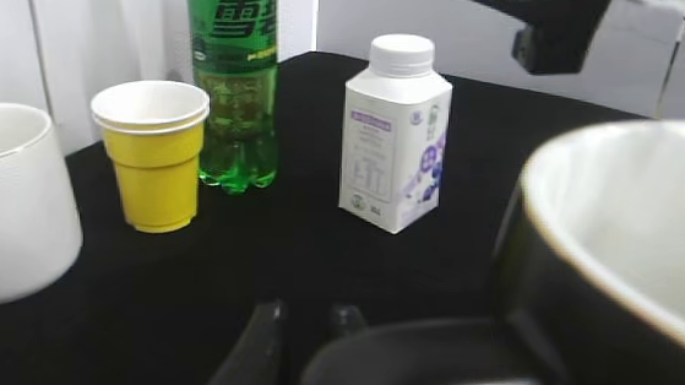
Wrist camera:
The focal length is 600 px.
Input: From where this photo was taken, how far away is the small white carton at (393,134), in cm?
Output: About 38.0 cm.
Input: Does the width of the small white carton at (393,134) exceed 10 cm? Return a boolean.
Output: False
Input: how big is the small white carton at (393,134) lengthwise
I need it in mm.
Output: About 129 mm.
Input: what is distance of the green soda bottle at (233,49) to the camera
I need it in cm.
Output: About 40.0 cm.
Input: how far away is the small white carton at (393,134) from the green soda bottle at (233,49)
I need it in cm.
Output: About 12.0 cm.
